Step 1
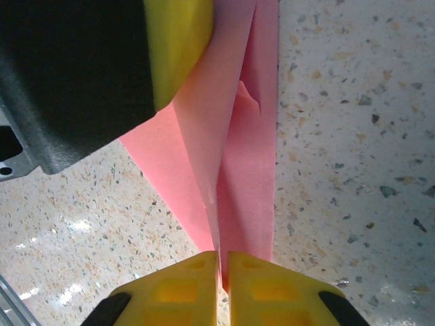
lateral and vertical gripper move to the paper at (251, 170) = Right by 1.0cm, then up by 2.9cm.
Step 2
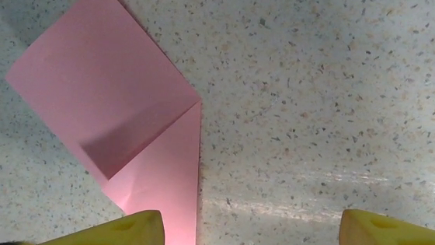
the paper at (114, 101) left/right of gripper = Left.
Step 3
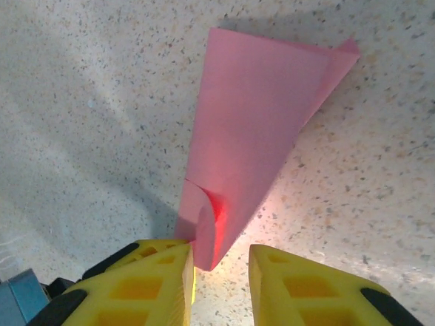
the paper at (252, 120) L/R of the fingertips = Right.
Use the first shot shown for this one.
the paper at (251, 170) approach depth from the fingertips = 1.5cm.
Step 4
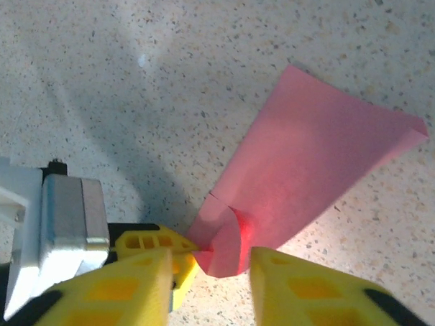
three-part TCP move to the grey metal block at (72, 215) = Left by 5.6cm, then up by 0.1cm, then forward by 2.3cm.
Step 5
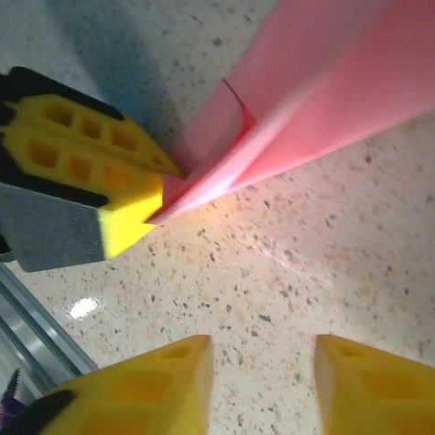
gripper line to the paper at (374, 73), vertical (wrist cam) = Up by 6.5cm.
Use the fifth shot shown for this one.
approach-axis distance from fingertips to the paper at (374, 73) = 4.9cm.
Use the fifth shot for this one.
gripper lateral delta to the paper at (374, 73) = Right by 3.4cm.
